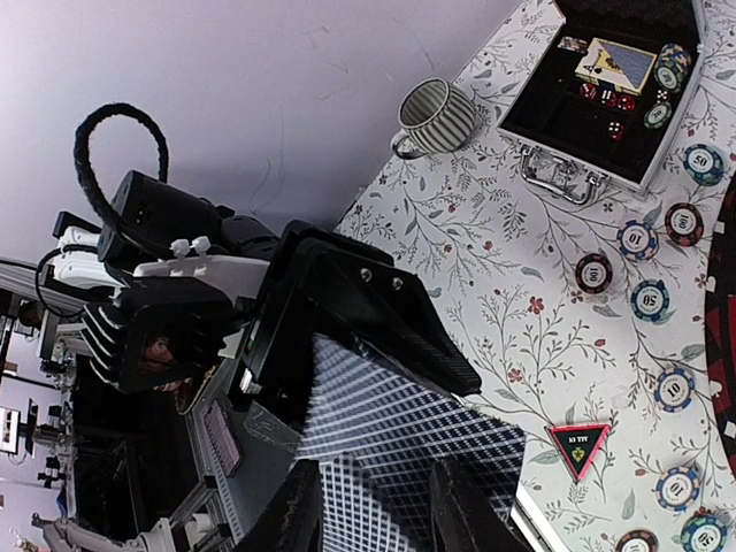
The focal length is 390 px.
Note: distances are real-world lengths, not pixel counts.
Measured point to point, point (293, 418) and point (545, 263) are 332 mm apart.
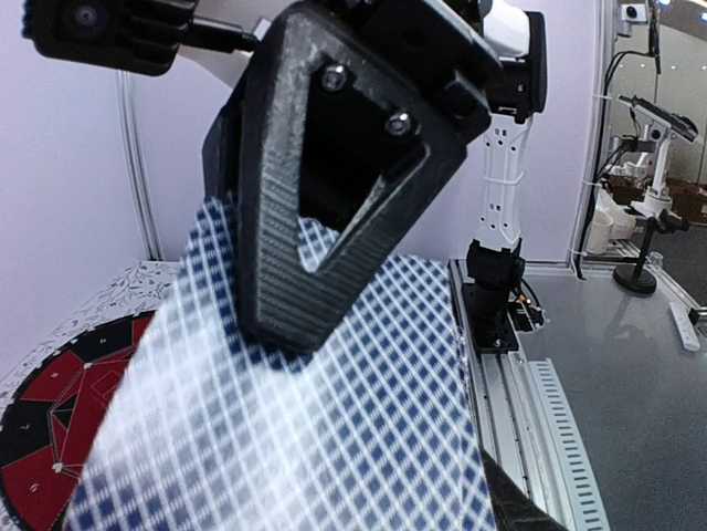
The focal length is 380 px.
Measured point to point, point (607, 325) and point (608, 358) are 99 mm apart.
